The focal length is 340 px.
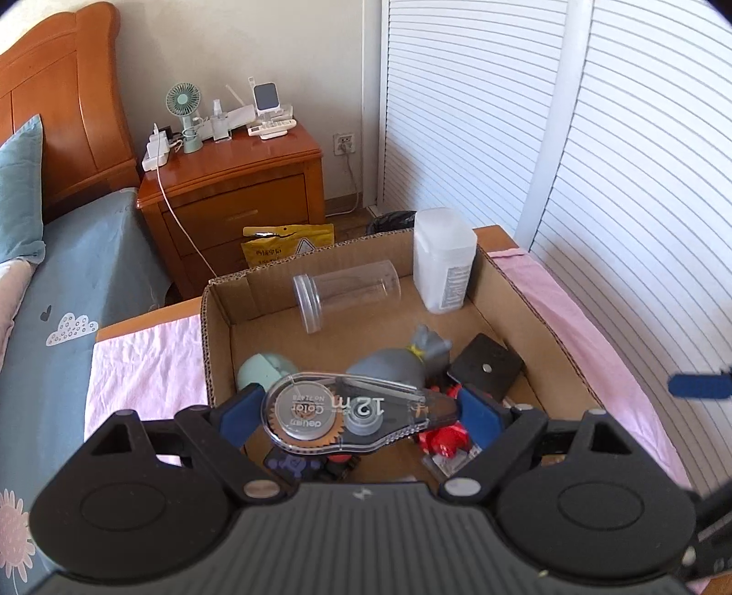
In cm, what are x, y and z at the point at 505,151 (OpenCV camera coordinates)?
(31.1, -33.9, 64.1)

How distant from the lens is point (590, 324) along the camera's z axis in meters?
0.338

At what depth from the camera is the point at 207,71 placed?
0.792 m

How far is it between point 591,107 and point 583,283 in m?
0.311

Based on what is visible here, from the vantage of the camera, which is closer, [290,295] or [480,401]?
[480,401]

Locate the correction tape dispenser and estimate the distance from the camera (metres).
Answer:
[348, 414], 0.136 metres

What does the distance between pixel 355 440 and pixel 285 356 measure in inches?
7.18

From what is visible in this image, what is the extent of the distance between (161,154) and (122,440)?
93.9 cm

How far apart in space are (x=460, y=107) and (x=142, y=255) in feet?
2.818

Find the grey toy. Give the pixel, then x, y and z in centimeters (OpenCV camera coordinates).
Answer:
(394,366), at (2.2, 4.1, 23.5)

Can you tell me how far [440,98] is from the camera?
777mm

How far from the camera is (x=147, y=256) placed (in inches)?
28.35

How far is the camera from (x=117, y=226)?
620 mm

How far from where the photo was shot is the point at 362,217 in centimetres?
141.2

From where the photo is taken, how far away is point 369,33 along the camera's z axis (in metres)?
0.877

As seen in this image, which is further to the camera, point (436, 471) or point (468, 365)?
point (468, 365)

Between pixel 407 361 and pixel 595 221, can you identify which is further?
pixel 595 221

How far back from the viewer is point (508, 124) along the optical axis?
59.6 centimetres

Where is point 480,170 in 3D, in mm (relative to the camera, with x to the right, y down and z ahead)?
(288, -333, 748)
